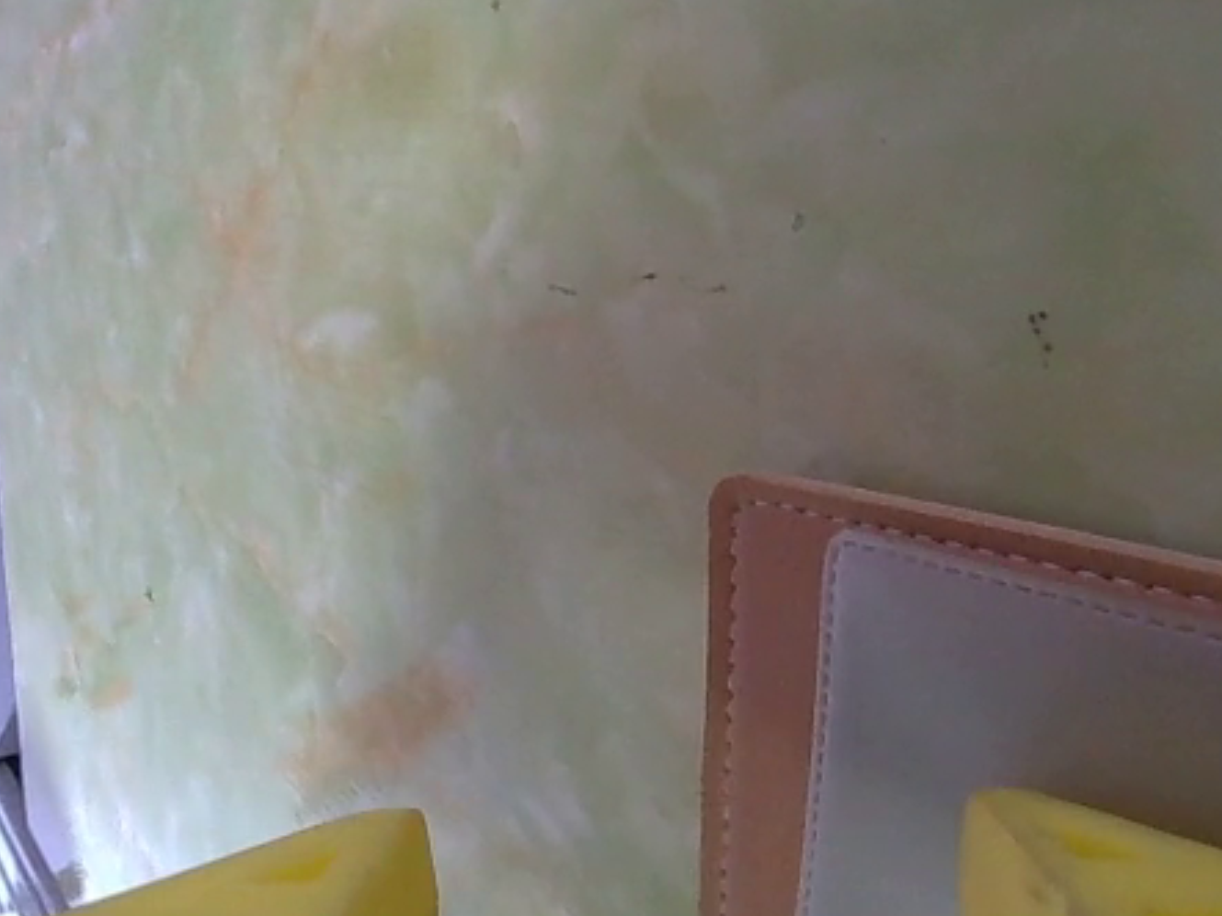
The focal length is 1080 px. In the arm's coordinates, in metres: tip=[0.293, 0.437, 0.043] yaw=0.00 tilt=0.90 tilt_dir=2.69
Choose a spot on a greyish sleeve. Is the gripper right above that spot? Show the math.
Greyish sleeve: at (1079, 702)
Spot straight below the gripper: (867, 774)
Error right in the image ≈ 0.023 m
Error up in the image ≈ 0.013 m
Image right, in the arm's axes = (cos(yaw), sin(yaw)) = (cos(0.00), sin(0.00)) = (1.000, 0.000)
Image up, in the arm's axes = (-sin(yaw), cos(yaw)) = (0.000, 1.000)
Move = error right × image right + error up × image up = 0.023 × (1.000, 0.000) + 0.013 × (0.000, 1.000) = (0.023, 0.013) m
Target = tip + move = (0.293, 0.437) + (0.023, 0.013) = (0.316, 0.450) m
Length of the move = √(0.023² + 0.013²) = 0.026 m
Lined up (within 0.02 m)? 0.026 ≥ 0.02, so no
